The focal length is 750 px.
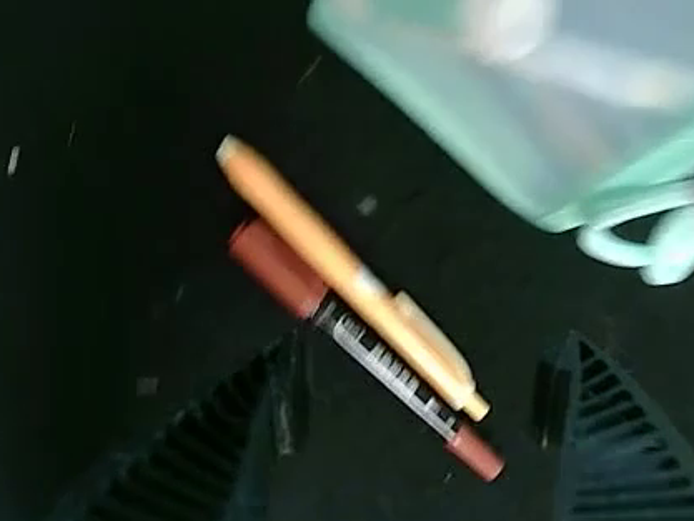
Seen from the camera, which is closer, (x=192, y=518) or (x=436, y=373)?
(x=192, y=518)

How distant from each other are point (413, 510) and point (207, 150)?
165mm

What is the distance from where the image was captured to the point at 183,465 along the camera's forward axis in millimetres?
102

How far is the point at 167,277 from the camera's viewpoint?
0.927ft

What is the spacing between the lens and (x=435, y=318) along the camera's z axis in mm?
301

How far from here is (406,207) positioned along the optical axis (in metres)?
0.295

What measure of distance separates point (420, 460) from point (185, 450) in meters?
0.215

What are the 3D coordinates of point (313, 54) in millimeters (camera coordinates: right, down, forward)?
(-13, -78, 284)

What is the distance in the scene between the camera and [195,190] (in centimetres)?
28.1

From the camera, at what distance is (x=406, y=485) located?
0.306 m

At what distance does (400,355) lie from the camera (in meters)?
0.300

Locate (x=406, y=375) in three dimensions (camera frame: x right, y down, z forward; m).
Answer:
(0.024, 0.046, 0.301)

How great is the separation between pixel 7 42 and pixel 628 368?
10.73 inches

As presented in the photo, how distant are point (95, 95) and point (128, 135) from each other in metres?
0.018

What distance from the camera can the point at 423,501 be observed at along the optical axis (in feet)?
1.011

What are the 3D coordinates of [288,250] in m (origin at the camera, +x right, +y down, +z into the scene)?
(-0.022, -0.004, 0.283)

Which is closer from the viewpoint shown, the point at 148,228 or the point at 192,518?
the point at 192,518

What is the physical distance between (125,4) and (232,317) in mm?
121

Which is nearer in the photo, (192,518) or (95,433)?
(192,518)

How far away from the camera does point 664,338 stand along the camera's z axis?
12.47 inches
